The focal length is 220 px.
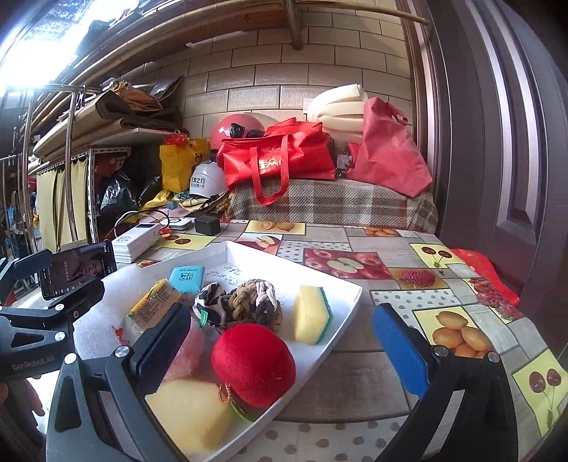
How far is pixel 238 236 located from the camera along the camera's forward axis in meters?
0.539

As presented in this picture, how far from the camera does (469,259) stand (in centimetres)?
54.5

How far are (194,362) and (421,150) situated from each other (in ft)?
3.220

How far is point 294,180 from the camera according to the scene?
27.68 inches

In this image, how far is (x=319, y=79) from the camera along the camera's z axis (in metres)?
0.850

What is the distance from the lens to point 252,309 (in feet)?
0.693

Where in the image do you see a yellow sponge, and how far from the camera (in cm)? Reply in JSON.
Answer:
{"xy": [312, 312], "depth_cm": 20.0}

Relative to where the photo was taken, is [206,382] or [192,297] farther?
[192,297]

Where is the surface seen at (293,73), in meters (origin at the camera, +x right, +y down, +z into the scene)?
(0.062, -0.838, 0.857)

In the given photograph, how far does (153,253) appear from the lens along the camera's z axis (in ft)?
1.353

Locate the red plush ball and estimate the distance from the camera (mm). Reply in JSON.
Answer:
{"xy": [254, 362], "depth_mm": 123}

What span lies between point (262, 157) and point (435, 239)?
60.2 cm

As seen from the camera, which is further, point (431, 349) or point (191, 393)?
point (191, 393)

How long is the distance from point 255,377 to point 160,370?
0.218 feet

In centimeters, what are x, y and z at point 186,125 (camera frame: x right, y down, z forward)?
(-52.9, -64.3, 102.1)

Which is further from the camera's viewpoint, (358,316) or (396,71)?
(396,71)

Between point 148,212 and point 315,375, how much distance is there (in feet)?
3.353

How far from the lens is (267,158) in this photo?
69.0cm

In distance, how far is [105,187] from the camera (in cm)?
81.5
